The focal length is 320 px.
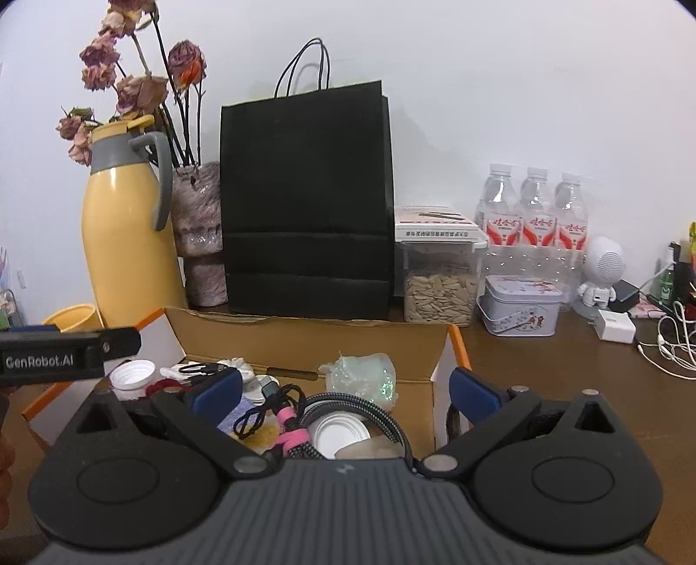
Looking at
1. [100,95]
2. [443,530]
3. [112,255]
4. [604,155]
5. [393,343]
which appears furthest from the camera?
[100,95]

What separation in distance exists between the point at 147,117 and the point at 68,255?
78.5cm

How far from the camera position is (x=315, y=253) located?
17.69 inches

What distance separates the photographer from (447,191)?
0.486m

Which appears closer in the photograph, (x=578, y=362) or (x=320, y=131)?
(x=578, y=362)

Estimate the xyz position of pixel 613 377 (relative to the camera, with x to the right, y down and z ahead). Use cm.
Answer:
(32.1, 10.4, 28.4)

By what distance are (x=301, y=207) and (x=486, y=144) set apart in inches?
12.06

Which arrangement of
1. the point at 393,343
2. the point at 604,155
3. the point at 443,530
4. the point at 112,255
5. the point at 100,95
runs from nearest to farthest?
1. the point at 443,530
2. the point at 393,343
3. the point at 112,255
4. the point at 604,155
5. the point at 100,95

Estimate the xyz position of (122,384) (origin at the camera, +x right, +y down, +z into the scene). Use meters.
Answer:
(-0.172, 0.072, 0.197)

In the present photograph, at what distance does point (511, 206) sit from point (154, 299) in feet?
1.730

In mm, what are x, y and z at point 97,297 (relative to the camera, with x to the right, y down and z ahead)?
(-345, 9, 352)

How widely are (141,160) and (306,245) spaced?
0.874 feet

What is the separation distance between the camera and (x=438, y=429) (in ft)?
0.816

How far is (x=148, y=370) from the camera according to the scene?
8.62 inches

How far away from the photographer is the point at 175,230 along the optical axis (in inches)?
18.19

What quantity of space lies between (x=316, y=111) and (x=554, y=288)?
40.4 centimetres

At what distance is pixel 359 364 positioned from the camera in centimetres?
26.2

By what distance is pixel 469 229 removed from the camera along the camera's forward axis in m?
0.354

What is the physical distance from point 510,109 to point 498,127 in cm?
4.0

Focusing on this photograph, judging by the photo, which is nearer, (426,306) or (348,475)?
(348,475)

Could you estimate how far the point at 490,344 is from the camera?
38.7 centimetres

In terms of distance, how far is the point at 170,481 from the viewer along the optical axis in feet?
0.147

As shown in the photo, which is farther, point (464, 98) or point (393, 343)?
point (464, 98)
